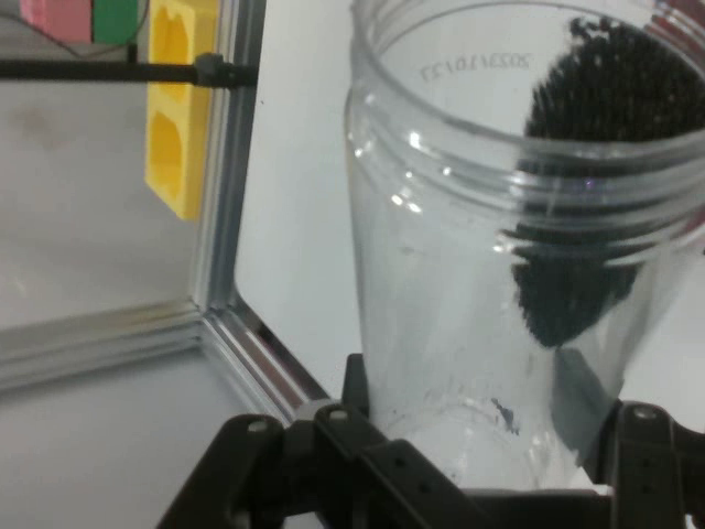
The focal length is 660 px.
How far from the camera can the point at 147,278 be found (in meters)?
1.153

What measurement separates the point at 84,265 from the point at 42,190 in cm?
26.7

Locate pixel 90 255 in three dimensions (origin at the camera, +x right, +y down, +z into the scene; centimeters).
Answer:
(-45.7, -1.5, 117.2)

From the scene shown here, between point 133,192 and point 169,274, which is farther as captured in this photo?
point 133,192

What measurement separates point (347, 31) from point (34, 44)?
6.079 ft

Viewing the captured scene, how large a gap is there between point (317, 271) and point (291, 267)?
0.166 ft

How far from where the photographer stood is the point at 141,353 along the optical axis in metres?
0.959

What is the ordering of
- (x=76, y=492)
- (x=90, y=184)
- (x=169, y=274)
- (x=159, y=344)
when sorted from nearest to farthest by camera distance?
(x=76, y=492), (x=159, y=344), (x=169, y=274), (x=90, y=184)

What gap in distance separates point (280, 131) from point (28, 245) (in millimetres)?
672

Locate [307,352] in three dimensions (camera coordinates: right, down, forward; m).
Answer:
(-0.049, 0.096, 0.720)

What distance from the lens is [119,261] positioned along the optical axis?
117.6cm

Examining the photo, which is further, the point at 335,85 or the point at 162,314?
the point at 162,314

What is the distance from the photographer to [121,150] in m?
1.535

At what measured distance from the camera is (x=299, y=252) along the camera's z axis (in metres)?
0.705

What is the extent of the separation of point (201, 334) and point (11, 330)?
255 millimetres

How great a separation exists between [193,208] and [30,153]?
2.209 feet

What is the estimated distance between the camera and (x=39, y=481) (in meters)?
0.763

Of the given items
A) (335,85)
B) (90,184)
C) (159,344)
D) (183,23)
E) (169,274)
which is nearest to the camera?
(335,85)

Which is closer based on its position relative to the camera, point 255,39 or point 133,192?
point 255,39

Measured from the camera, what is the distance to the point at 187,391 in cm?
93.5

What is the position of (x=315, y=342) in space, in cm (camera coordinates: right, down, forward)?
(-3.9, 8.3, 70.3)

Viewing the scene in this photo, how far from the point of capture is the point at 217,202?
92.1cm

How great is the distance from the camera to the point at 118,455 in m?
0.817
